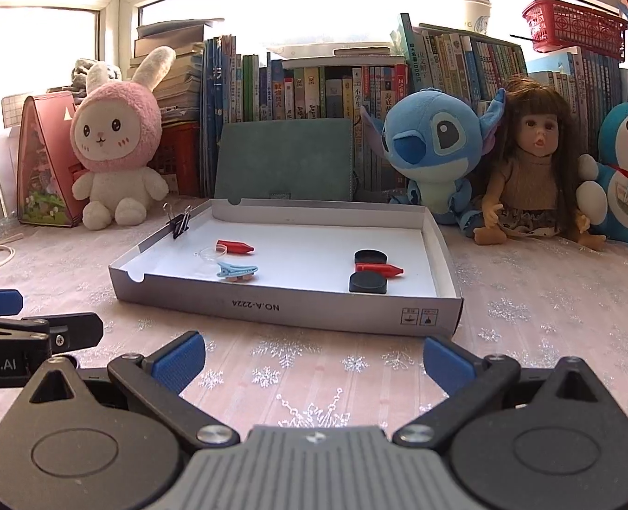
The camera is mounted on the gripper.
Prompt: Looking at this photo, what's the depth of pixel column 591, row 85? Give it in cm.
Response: 40.6 centimetres

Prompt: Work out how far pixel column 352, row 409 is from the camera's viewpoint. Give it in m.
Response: 0.188 metres

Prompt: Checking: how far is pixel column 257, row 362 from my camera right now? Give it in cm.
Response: 22.5 centimetres

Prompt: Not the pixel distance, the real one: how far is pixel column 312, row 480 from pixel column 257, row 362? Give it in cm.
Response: 18.8 centimetres

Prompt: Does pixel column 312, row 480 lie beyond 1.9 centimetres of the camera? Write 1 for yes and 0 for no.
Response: 1

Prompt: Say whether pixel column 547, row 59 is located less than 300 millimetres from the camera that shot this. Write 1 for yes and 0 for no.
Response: 0

